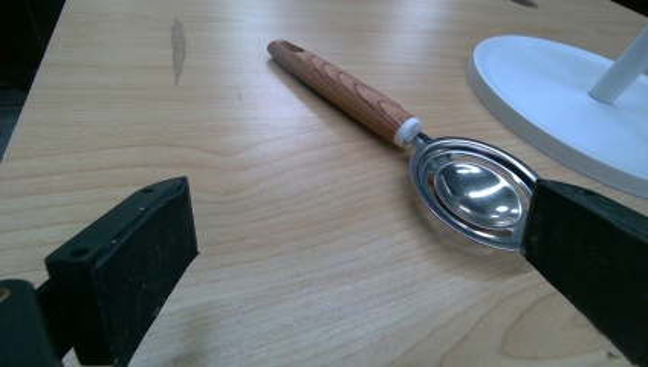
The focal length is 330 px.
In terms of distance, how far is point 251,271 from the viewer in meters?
0.124

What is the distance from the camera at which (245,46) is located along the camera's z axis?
239mm

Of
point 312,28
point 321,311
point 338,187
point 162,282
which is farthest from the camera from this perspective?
point 312,28

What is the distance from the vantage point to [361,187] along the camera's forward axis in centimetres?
16.3

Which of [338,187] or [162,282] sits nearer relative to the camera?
[162,282]

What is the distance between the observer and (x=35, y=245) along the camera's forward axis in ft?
0.382

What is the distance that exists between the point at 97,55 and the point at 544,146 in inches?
11.22

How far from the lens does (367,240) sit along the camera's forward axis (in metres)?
0.142

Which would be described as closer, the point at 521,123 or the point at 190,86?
the point at 190,86

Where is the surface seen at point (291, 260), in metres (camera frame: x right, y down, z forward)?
(-0.012, 0.030, 0.130)

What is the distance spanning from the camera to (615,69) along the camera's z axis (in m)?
0.243

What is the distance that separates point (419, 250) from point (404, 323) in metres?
0.034

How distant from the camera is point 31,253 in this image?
0.376 ft

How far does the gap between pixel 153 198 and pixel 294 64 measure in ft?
0.524

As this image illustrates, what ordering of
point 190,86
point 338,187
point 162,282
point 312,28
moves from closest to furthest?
point 162,282 → point 338,187 → point 190,86 → point 312,28

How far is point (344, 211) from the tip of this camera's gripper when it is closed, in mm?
39

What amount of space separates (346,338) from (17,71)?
1.474 metres

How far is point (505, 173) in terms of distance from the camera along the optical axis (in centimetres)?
16.8

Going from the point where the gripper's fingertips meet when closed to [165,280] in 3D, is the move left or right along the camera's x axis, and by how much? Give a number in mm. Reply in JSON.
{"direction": "left", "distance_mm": 48}

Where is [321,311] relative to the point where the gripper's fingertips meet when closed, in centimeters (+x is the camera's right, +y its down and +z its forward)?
(-1.1, 3.9, 0.5)

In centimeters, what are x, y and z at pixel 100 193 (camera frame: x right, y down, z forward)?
(-9.2, 0.4, 13.6)

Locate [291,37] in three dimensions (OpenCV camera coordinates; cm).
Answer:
(-2.5, -11.6, 26.3)

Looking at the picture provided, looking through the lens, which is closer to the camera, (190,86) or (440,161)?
(440,161)

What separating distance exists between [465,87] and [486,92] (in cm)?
1.9

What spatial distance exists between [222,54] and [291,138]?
0.313ft

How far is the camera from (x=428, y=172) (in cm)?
15.9

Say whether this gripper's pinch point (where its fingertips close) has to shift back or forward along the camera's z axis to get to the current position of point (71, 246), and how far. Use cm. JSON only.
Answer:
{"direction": "back", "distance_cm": 5.3}
